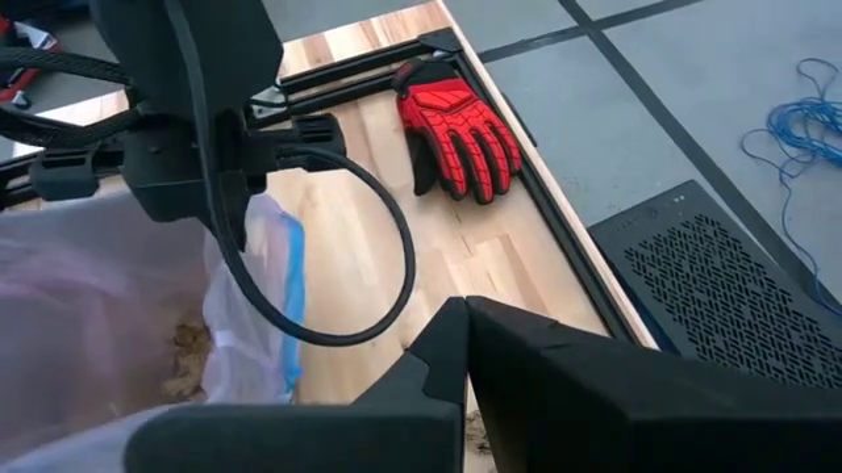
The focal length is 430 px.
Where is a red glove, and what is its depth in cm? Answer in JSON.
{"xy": [463, 145], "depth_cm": 55.0}
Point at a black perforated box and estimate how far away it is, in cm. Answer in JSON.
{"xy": [729, 314], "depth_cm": 68.3}
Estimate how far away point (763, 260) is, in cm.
72.2
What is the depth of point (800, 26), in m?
1.818
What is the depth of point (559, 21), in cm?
192.6
